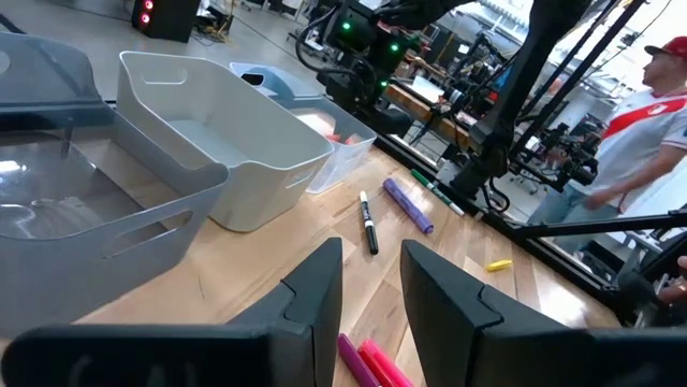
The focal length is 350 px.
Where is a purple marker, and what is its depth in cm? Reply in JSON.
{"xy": [423, 221], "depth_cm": 55.3}
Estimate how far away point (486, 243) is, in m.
0.654
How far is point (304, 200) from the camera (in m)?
0.436
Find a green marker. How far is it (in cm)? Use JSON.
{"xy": [419, 176], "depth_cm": 75.8}
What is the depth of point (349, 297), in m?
0.336
